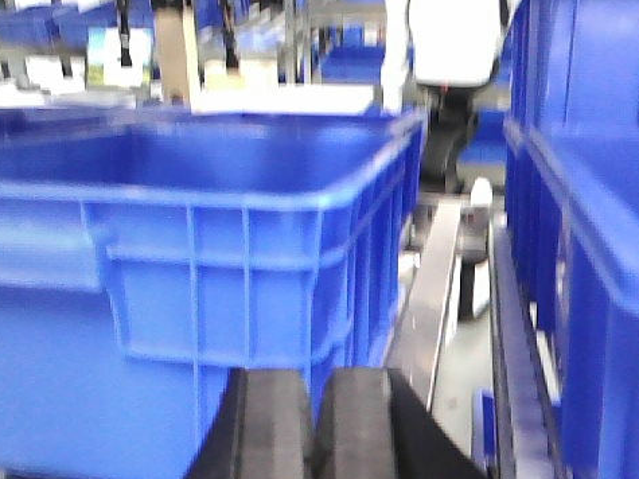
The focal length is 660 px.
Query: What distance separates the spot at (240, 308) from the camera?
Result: It's 303 millimeters away.
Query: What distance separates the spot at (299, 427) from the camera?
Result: It's 97 millimeters away.
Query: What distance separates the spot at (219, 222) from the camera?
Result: It's 293 millimeters away.
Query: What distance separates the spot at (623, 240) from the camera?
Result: It's 239 millimeters away.
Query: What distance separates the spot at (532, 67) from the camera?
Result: It's 706 millimeters away.
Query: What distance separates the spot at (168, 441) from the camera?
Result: It's 327 millimeters away.
